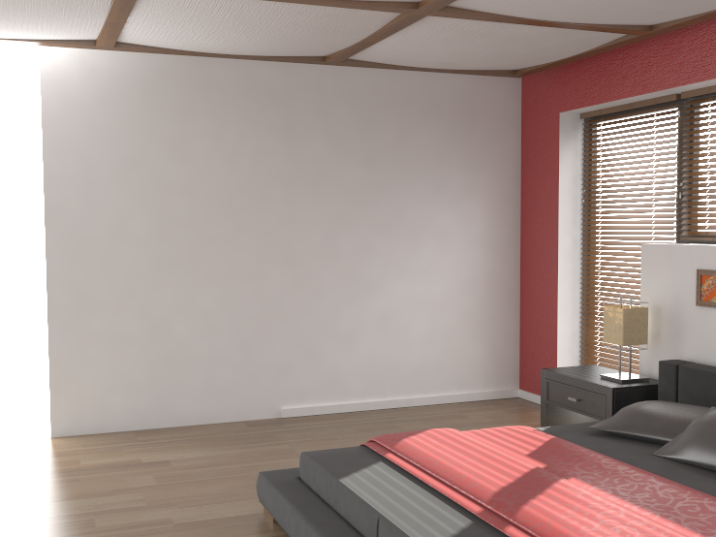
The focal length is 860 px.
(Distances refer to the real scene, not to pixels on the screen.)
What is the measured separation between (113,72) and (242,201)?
3.75 feet

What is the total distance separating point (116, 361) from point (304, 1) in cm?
269

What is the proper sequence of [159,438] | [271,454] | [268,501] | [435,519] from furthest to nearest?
1. [159,438]
2. [271,454]
3. [268,501]
4. [435,519]

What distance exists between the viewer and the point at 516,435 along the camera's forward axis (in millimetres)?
3964

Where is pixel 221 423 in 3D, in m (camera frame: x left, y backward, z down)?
(0.92, -5.76, 1.04)

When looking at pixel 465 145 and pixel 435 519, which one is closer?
pixel 435 519

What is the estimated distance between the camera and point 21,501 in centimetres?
411

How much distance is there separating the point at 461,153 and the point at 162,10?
2.77m

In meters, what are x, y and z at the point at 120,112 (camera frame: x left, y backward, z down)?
(1.50, -5.45, -0.98)

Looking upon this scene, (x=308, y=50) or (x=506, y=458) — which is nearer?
(x=506, y=458)

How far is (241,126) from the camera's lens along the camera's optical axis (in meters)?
5.73

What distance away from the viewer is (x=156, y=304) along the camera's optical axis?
220 inches

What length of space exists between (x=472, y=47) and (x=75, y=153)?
2.51m

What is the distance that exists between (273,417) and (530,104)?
9.67ft

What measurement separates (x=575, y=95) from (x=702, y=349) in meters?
2.06

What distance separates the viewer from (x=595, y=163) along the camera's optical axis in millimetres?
5935

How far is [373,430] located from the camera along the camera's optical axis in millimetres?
5514

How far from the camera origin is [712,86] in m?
4.91

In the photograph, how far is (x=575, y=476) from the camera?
3.31 meters

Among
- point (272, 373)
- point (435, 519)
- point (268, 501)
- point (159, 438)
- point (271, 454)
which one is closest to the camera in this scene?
point (435, 519)

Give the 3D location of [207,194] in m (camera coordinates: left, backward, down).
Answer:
(0.99, -5.67, -0.49)

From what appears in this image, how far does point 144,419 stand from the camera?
558 cm
